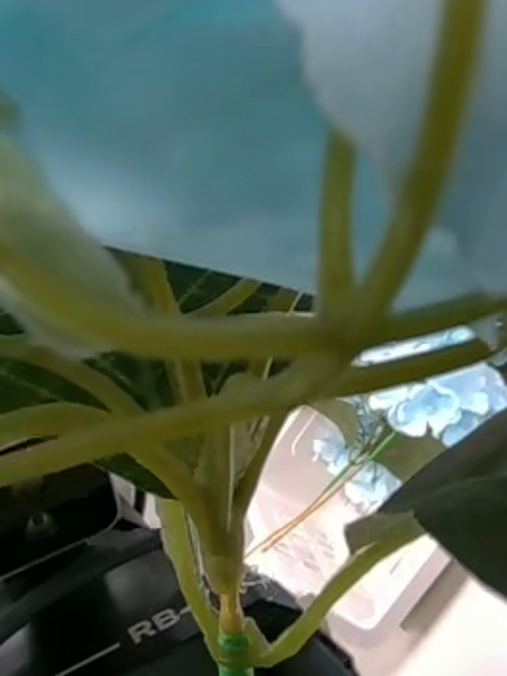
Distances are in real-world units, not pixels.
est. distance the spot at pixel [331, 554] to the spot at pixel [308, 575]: 0.10 m
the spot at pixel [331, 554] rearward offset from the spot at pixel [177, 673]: 0.63 m
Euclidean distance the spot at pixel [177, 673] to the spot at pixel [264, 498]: 0.68 m
